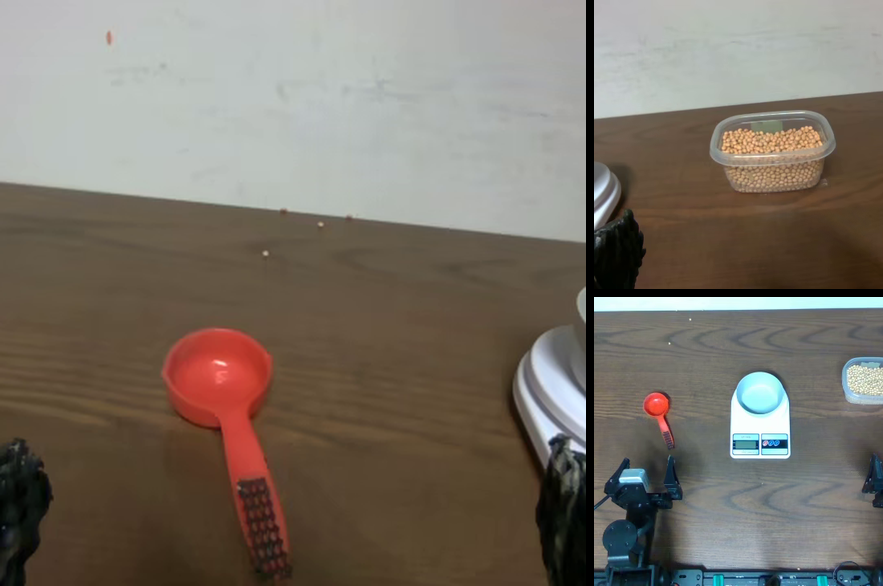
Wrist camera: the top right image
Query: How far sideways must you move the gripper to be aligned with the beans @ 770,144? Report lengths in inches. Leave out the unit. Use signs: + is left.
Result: -0.3
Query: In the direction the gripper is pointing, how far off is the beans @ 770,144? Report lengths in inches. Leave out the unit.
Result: 10.3
